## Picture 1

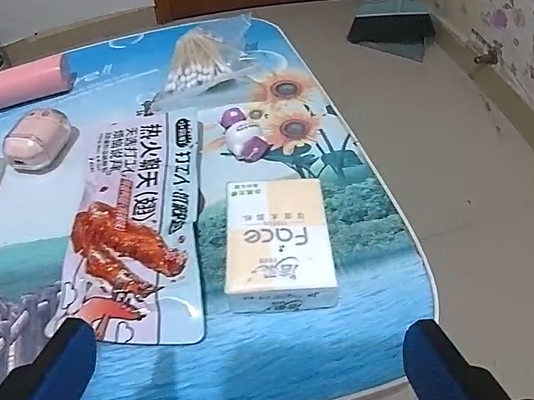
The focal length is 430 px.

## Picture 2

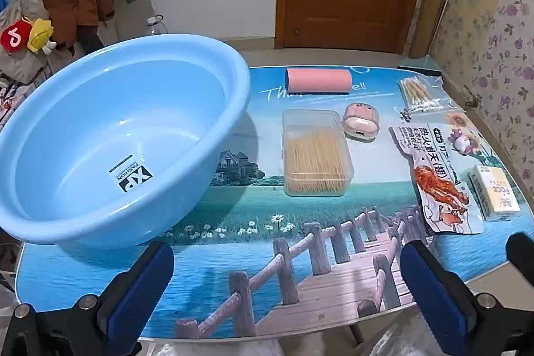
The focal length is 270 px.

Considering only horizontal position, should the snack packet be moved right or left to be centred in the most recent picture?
left
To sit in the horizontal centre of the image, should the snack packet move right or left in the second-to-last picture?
right
